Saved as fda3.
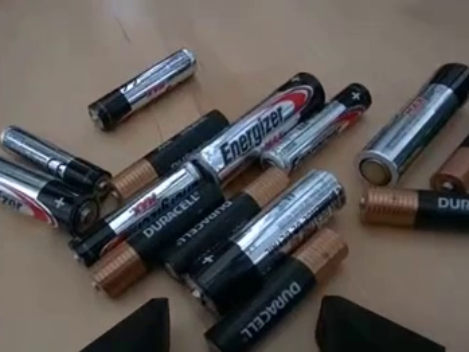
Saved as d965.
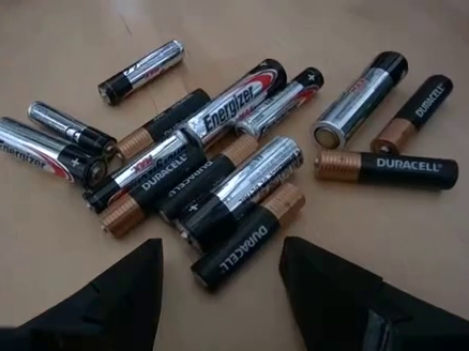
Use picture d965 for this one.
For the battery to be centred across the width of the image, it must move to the left.
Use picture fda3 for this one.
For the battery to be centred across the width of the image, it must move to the left.
